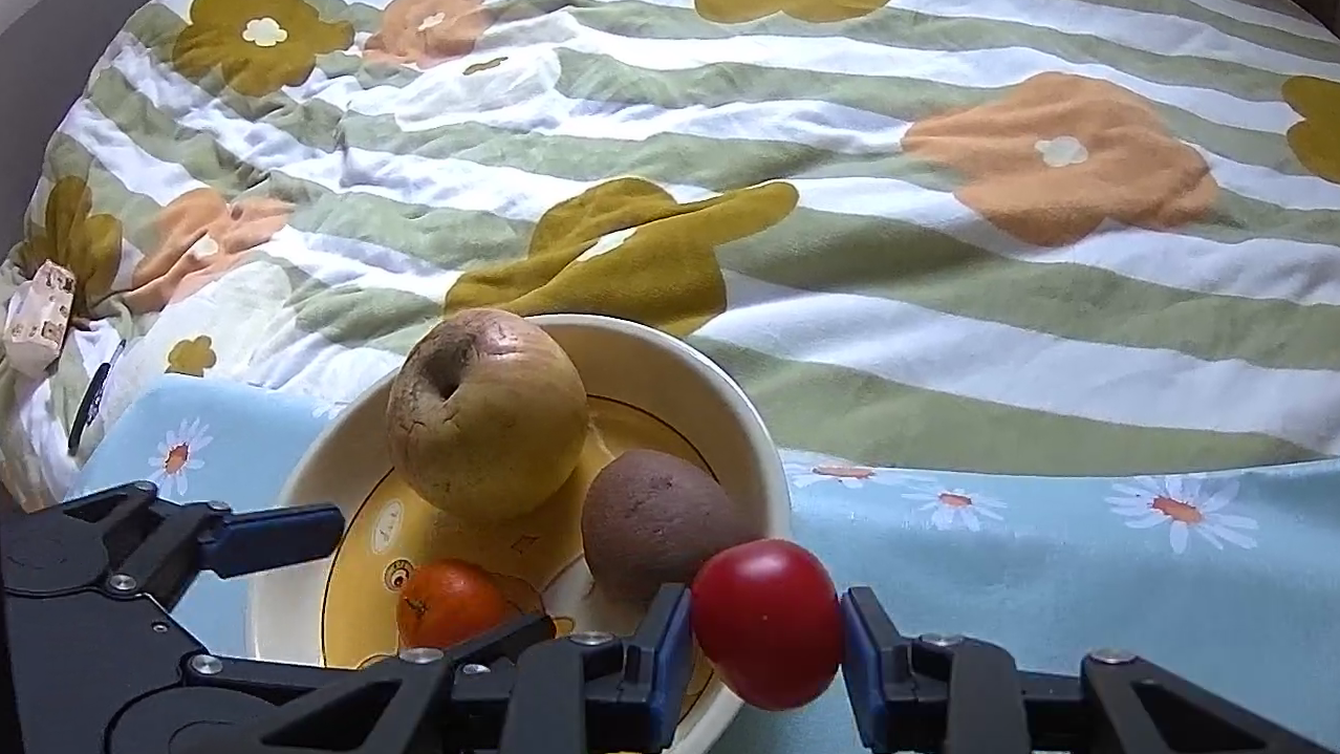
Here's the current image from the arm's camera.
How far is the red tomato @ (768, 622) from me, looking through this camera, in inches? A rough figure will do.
Estimated at 5 inches.
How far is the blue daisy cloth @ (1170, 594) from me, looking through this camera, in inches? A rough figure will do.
Estimated at 9 inches.
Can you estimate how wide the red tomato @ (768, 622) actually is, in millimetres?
Just about 25 millimetres.
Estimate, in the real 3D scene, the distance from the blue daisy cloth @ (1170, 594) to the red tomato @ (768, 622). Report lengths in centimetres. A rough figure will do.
Best guess: 17 centimetres.
